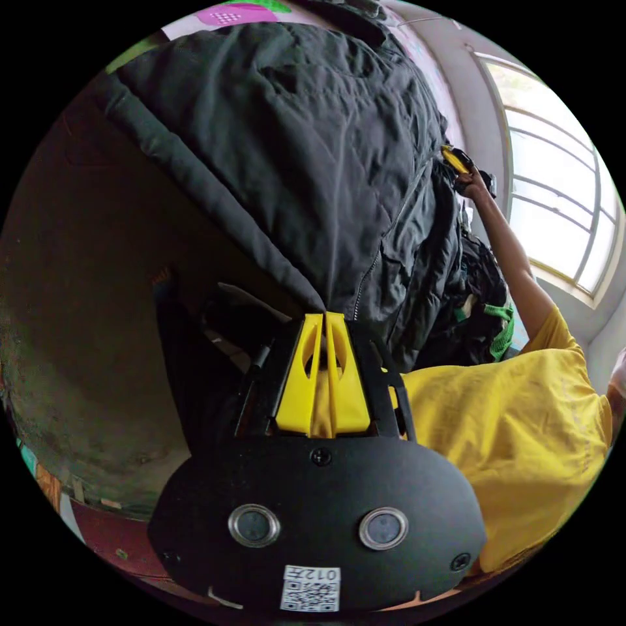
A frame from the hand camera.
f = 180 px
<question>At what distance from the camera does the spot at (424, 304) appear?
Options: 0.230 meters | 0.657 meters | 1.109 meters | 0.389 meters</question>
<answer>0.389 meters</answer>
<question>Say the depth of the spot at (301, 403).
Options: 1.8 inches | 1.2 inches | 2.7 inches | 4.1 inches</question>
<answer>2.7 inches</answer>
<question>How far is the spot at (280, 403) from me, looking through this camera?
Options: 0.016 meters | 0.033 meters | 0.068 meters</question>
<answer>0.068 meters</answer>
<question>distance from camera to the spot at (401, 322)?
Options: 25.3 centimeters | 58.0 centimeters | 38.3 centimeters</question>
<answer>38.3 centimeters</answer>
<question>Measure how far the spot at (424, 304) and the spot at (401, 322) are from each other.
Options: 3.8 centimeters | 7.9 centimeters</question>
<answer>7.9 centimeters</answer>
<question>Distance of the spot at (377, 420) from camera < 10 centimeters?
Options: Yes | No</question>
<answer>Yes</answer>
